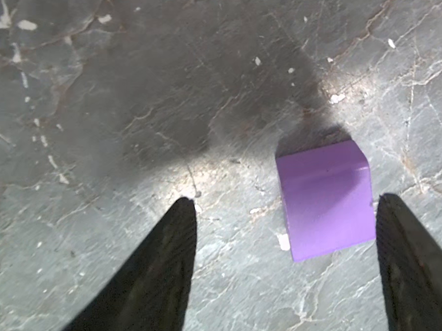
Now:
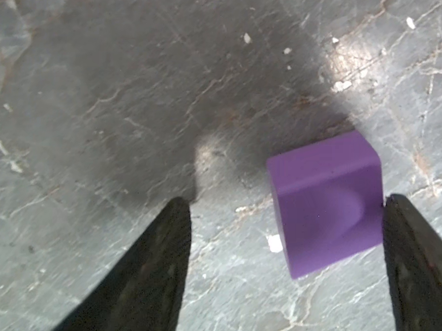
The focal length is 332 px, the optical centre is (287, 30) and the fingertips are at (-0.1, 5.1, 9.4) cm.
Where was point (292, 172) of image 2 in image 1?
[294, 172]
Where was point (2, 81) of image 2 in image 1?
[56, 104]
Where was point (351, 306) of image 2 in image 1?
[354, 300]
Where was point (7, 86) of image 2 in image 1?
[60, 108]
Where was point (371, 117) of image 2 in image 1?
[363, 124]
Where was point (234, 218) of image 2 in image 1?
[249, 219]
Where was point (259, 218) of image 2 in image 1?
[270, 219]
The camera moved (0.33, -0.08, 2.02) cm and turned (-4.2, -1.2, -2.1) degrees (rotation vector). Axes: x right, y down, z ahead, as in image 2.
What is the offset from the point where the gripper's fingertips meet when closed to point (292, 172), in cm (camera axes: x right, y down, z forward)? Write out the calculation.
In image 1: (294, 172)
Lens distortion: small
Corrected for the turn = (294, 172) rotated by (4.2, 1.2, 2.1) degrees = (296, 144)
Parallax in y = 144 − 172 = -28 px
Pixels from centre = 144 − 30 = 114 px
Depth = (focal length × move down − pixels from centre × move ahead) / parallax = (332 × (-0.08) − 114 × 2.02) / (-28) = (-26.56 − 230.28) / (-28) = -256.84 / (-28) = 9.2 cm
Right of the camera ≈ 0.1 cm
Down from the camera ≈ 3.7 cm
From the fingertips = (right, down, depth) − fingertips = (0.1, 3.7, 9.2) − (-0.1, 5.1, 9.4) = (0.2, -1.4, -0.2) cm
Would the fingertips close on that exact spot? maybe
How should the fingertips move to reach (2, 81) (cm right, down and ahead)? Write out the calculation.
In image 1: (56, 104)
Lens distortion: small
Corrected for the turn = (56, 104) rotated by (4.2, 1.2, 2.1) degrees = (67, 70)
Parallax in x = 67 − 2 = 65 px
Pixels from centre = 67 − 287 = -220 px
Depth = (focal length × move right − pixels from centre × move ahead) / parallax = (332 × 0.33 − (-220) × 2.02) / 65 = (109.56 − (-444.4)) / 65 = 553.96 / 65 = 8.5 cm
Right of the camera = (x − centre x) × depth / focal length = (2 − 287) × 8.5 / 332 = -7.3 cm
Down from the camera = (y − centre y) × depth / focal length = (81 − 30) × 8.5 / 332 = 1.3 cm
From the fingertips = (right, down, depth) − fingertips = (-7.3, 1.3, 8.5) − (-0.1, 5.1, 9.4) = (-7.2, -3.8, -0.9) cm
Would the fingertips close on that exact spot? no
